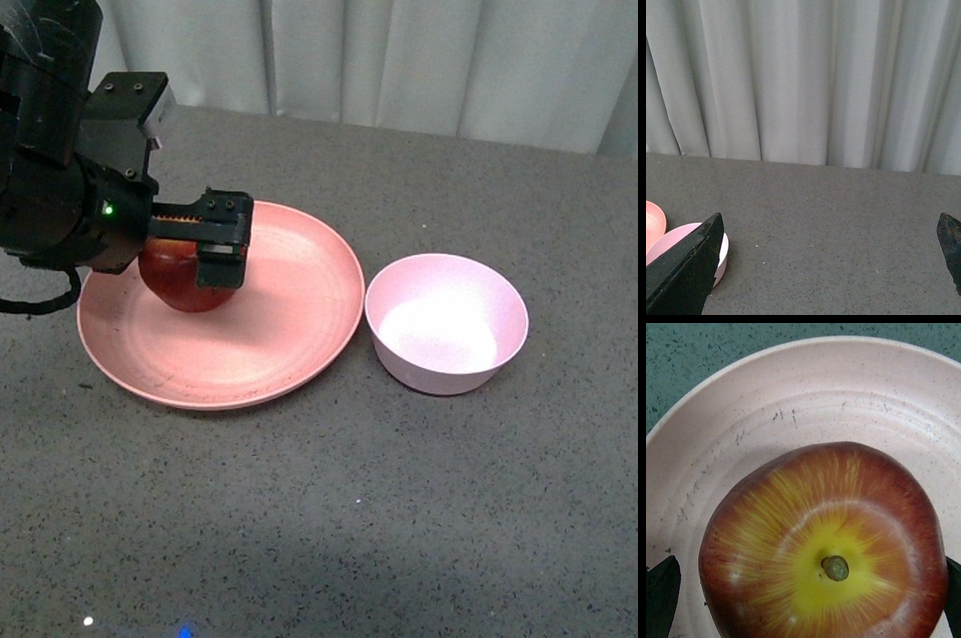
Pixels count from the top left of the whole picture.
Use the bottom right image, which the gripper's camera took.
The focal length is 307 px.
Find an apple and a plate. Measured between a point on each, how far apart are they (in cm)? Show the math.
Apple: at (826, 568), depth ≈ 7.9 cm
Plate: at (762, 423), depth ≈ 14.9 cm
Offset in the image plane ≈ 6.1 cm
Depth offset = 14.9 - 7.9 = 7.0 cm
Total distance = sqrt(offset in the image plane^2 + depth offset^2) = sqrt(6.1^2 + 7.0^2) = 9.3 cm
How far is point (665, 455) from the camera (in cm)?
13.2
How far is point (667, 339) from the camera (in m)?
0.167
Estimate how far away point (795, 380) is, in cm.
14.7
